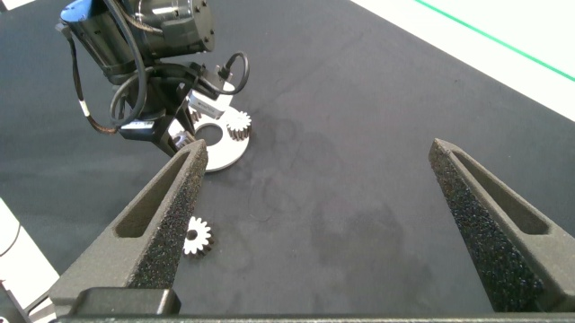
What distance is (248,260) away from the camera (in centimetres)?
41.1

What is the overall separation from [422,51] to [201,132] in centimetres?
51.3

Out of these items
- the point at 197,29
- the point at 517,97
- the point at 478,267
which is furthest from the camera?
the point at 517,97

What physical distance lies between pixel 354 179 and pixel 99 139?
1.439 feet

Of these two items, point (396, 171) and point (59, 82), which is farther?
point (59, 82)

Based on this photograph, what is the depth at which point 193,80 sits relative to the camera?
1.072 feet

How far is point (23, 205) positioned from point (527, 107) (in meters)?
0.907

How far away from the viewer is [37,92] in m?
0.538

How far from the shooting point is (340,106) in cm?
56.1

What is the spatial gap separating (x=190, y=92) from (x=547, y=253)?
361 millimetres

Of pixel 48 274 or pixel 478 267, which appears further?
pixel 48 274

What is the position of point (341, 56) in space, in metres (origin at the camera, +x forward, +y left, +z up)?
(0.629, -0.109, 0.227)

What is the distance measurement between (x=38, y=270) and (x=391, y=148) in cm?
56.0

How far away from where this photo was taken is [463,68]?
632 millimetres

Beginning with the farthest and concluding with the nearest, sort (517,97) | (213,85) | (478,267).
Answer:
(517,97) → (213,85) → (478,267)

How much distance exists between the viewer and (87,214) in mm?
431

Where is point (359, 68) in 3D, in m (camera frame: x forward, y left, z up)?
(0.615, -0.144, 0.197)

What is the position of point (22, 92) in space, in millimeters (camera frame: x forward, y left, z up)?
(537, 497, 128)

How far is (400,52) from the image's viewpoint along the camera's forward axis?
25.47 inches

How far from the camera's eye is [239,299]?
1.266 feet

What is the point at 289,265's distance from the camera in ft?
1.348

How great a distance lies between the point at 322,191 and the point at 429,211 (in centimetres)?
17.1
